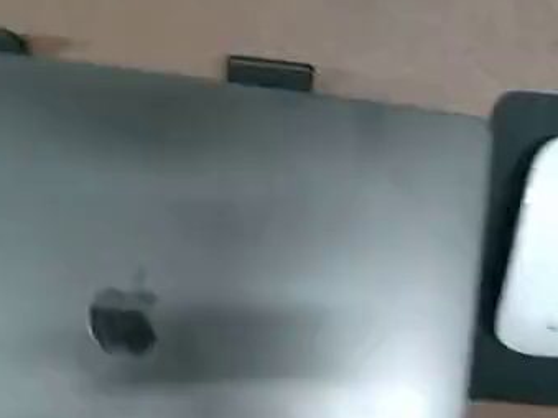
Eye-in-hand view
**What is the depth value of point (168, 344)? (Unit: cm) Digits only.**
27

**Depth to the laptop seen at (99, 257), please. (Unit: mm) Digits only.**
276

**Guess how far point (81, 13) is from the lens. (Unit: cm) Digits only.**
31

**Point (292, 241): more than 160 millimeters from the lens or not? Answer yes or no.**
yes

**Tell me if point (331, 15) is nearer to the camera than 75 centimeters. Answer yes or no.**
yes

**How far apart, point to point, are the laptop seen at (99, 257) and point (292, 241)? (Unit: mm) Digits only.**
83

